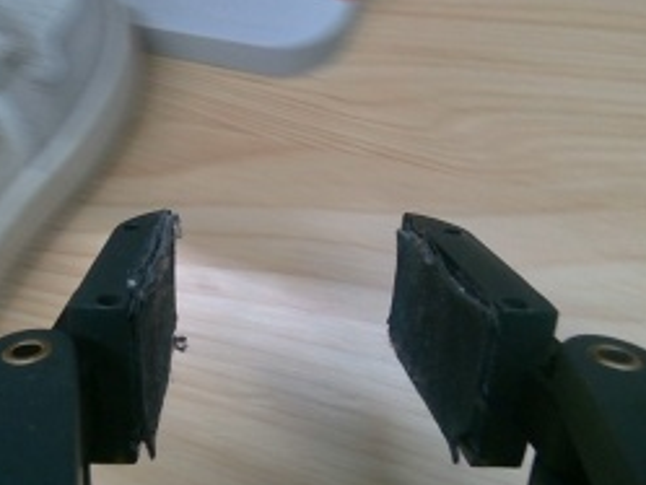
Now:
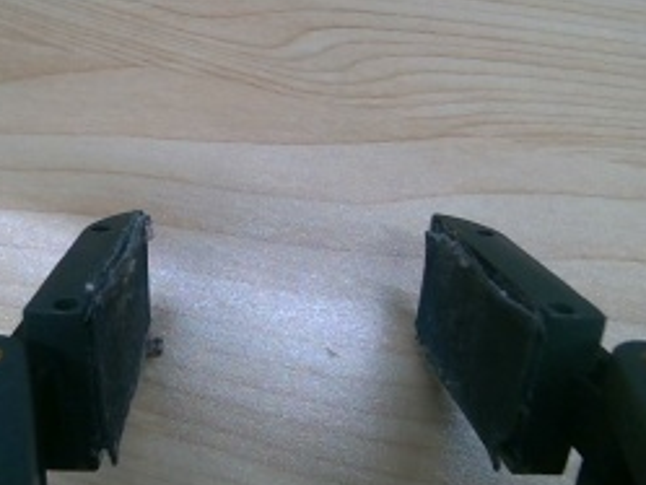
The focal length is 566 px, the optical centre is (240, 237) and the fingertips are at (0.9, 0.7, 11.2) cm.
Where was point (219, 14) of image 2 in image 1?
[380, 101]
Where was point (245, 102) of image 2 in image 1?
[406, 178]
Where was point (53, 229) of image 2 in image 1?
[257, 284]
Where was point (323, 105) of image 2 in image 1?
[474, 180]
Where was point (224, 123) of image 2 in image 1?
[388, 196]
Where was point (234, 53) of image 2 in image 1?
[396, 135]
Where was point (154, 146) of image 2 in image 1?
[332, 216]
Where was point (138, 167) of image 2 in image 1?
[320, 233]
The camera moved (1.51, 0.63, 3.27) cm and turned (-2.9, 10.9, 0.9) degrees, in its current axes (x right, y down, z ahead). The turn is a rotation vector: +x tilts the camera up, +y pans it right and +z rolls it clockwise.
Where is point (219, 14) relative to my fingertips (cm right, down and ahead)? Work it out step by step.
Same point in image 1: (380, 101)
Lens distortion: small
Without the rotation = (380, 101) rotated by (2.9, -10.9, -0.9) degrees = (268, 73)
Shift in y = 73 - 14 = 59 px
Pixels from centre = 73 - 237 = -164 px
Depth = (focal length * move down - pixels from centre * move ahead) / shift = (566 * 0.63 - (-164) * 3.27) / 59 = (356.58 - (-536.28)) / 59 = 892.86 / 59 = 15.1 cm
Right of the camera = (x - centre x) * depth / focal length = (219 - 240) * 15.1 / 566 = -0.6 cm
Down from the camera = (y - centre y) * depth / focal length = (14 - 237) * 15.1 / 566 = -5.9 cm
From the fingertips = (right, down, depth) - fingertips = (-0.6, -5.9, 15.1) - (0.9, 0.7, 11.2) = (-1.5, -6.6, 3.9) cm
Between the fingers? no
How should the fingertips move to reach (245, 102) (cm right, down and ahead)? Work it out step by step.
Same point in image 1: (406, 178)
Lens distortion: small
Without the rotation = (406, 178) rotated by (2.9, -10.9, -0.9) degrees = (294, 150)
Shift in x = 294 - 245 = 49 px
Pixels from centre = 294 - 240 = 54 px
Depth = (focal length * move right - pixels from centre * move ahead) / shift = (566 * 1.51 - 54 * 3.27) / 49 = (854.66 - 176.58) / 49 = 678.08 / 49 = 13.8 cm
Right of the camera = (x - centre x) * depth / focal length = (245 - 240) * 13.8 / 566 = 0.1 cm
Down from the camera = (y - centre y) * depth / focal length = (102 - 237) * 13.8 / 566 = -3.3 cm
From the fingertips = (right, down, depth) - fingertips = (0.1, -3.3, 13.8) - (0.9, 0.7, 11.2) = (-0.8, -4.0, 2.6) cm
Between the fingers? no
